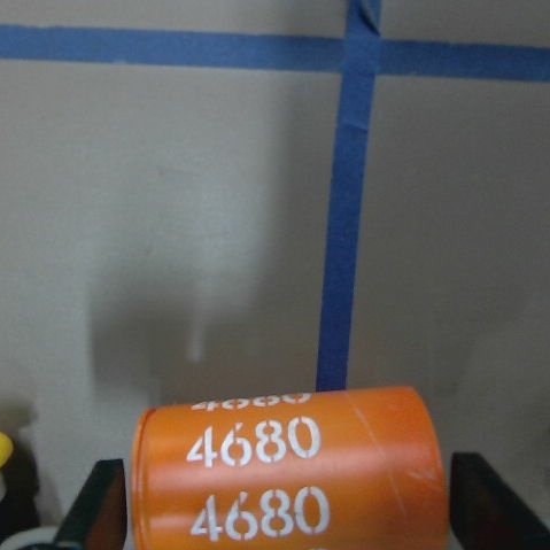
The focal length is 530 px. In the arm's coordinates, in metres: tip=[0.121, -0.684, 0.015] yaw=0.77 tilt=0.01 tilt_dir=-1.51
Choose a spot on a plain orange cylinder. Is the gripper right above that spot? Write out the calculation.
Plain orange cylinder: pixel (328, 471)
Spot straight below the gripper: (283, 468)
Gap right in the image ≈ 0.010 m
Gap up in the image ≈ 0.013 m
Image right, in the arm's axes = (cos(yaw), sin(yaw)) = (cos(0.77), sin(0.77)) = (0.718, 0.696)
Image up, in the arm's axes = (-sin(yaw), cos(yaw)) = (-0.696, 0.718)
Move = gap right × image right + gap up × image up = 0.010 × (0.718, 0.696) + 0.013 × (-0.696, 0.718) = (-0.002, 0.016) m
Goal = tip + move = (0.121, -0.684) + (-0.002, 0.016) = (0.119, -0.668) m
Length of the move = √((-0.002)² + 0.016²) = 0.016 m
Lined up (within 0.02 m)? 0.016 < 0.02, so yes
